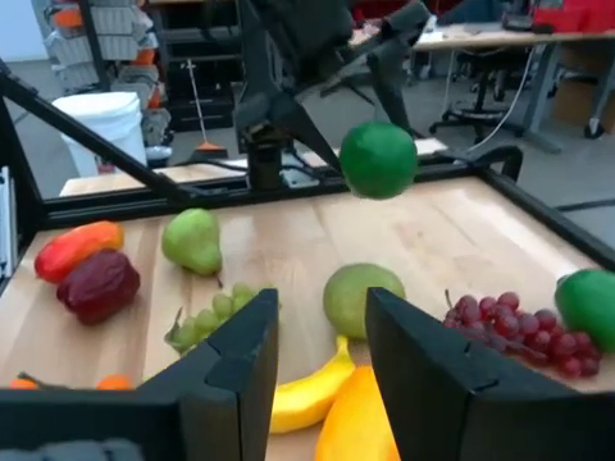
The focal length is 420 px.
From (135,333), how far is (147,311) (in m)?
0.033

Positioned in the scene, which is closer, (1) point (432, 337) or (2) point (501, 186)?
(1) point (432, 337)

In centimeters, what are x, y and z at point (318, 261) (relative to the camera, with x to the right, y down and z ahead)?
(1.3, 4.0, 53.2)

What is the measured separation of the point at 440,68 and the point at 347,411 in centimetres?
428.9

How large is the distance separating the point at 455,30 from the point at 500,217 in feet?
8.323

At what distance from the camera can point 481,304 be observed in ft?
1.361

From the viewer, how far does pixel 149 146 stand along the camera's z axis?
262.7 centimetres

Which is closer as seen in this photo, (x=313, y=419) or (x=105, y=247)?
(x=313, y=419)

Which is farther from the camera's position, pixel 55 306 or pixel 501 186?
pixel 501 186

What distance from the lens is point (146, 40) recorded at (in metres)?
2.377

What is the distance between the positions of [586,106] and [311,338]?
11.761 feet

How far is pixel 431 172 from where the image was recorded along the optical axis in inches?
28.23

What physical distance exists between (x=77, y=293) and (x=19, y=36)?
18.515ft

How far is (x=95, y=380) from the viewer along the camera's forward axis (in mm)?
374

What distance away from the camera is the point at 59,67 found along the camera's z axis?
2.232m

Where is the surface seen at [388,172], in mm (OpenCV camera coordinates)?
(64, -46, 334)

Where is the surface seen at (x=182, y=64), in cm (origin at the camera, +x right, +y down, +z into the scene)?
(-107.5, -142.3, 348.1)

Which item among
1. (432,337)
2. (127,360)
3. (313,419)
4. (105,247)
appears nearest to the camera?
(432,337)

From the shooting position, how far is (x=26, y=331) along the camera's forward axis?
1.399 feet

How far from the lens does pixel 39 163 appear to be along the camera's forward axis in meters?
2.892

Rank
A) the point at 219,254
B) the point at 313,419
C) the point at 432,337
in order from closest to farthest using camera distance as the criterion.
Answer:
the point at 432,337
the point at 313,419
the point at 219,254

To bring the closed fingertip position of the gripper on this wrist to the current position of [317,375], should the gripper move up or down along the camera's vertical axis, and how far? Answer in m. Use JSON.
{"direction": "down", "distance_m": 0.104}

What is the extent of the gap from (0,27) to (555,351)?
5.997 metres

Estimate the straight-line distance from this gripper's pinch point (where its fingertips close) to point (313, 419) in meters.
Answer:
0.253

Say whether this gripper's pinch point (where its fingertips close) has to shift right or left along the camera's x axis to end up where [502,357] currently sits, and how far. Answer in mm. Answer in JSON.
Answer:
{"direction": "right", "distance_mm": 29}

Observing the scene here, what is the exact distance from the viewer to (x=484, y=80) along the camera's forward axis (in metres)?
3.142

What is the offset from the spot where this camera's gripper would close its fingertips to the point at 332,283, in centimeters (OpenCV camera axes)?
(2.0, 3.3, 29.7)
